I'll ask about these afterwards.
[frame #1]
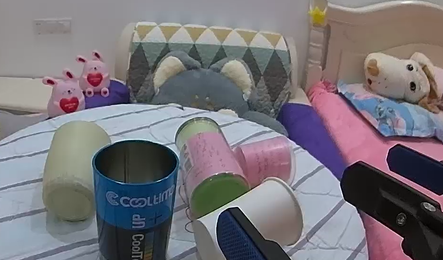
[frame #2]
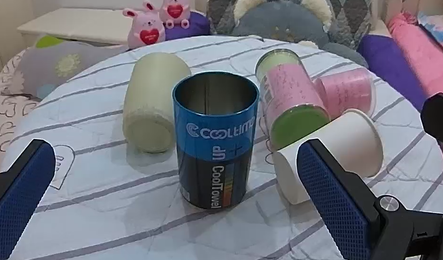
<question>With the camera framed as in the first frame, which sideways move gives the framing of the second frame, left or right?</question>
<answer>Left</answer>
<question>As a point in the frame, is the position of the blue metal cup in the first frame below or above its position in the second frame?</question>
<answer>Below</answer>
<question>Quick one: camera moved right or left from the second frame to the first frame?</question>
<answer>Right</answer>
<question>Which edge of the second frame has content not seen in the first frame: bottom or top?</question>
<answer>Bottom</answer>
